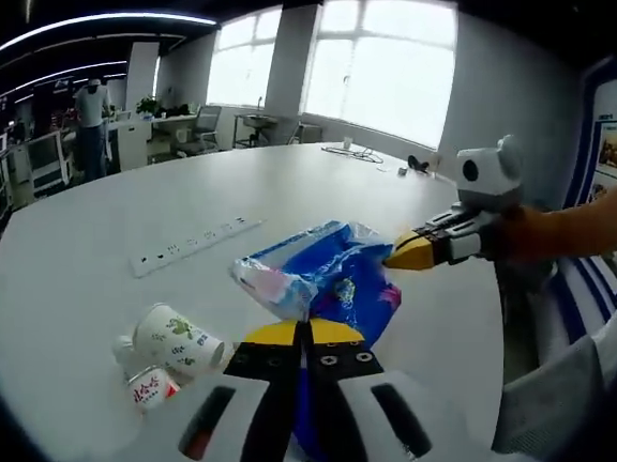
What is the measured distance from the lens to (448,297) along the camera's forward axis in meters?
0.36

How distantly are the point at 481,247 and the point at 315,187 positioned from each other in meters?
0.61

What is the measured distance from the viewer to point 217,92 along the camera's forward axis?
3392 millimetres

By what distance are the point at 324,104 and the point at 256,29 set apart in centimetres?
200.3

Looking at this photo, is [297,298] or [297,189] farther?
[297,189]

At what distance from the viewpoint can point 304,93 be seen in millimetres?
2471

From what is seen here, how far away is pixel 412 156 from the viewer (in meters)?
1.48

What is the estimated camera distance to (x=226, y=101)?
3.34 m

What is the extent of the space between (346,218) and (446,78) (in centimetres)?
214.4

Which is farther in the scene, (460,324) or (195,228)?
(195,228)

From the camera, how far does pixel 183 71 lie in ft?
12.27

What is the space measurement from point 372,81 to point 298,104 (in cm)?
99.9

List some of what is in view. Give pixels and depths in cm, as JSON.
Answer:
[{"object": "cups", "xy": [169, 345], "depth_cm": 16.1}, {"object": "blue bag", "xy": [330, 276], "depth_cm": 14.1}]

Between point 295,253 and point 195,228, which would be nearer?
point 295,253

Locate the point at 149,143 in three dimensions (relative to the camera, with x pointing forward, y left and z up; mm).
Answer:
(3857, 3572, 1917)

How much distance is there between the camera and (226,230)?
43.7cm

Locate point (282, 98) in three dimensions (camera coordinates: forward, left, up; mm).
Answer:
(2645, 347, 1772)

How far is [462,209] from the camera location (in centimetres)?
22.0
